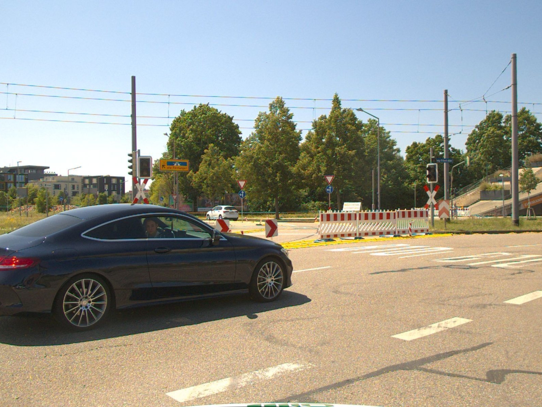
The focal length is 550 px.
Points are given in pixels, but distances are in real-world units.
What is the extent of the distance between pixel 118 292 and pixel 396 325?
3.41m

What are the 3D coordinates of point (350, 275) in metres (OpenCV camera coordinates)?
(1.57, 1.36, 10.79)

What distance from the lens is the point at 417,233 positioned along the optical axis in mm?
23588

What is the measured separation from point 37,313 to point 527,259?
40.2 feet

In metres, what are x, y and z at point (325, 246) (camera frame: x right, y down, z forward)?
(1.76, 1.30, 17.62)

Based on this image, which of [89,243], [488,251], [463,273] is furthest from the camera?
[488,251]

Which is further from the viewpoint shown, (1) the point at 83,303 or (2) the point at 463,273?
(2) the point at 463,273

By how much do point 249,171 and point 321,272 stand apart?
5107 centimetres

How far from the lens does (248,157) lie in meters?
60.1

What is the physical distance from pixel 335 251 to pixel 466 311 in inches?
336

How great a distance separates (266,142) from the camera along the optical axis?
6009 cm

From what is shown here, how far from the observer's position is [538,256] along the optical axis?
14874mm

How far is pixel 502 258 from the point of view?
14.3 meters

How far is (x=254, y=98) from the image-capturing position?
2892 centimetres

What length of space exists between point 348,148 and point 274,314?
50.0 m

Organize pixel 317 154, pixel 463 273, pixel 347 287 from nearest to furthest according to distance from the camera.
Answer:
pixel 347 287 → pixel 463 273 → pixel 317 154

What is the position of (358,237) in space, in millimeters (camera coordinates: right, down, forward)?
(3204, 1191, 20030)

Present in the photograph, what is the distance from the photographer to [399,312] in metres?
7.41

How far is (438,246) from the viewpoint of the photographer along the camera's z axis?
17785 millimetres

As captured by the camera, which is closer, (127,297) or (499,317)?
(127,297)

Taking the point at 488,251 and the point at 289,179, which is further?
the point at 289,179

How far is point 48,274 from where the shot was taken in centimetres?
596

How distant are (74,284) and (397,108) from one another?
1193 inches
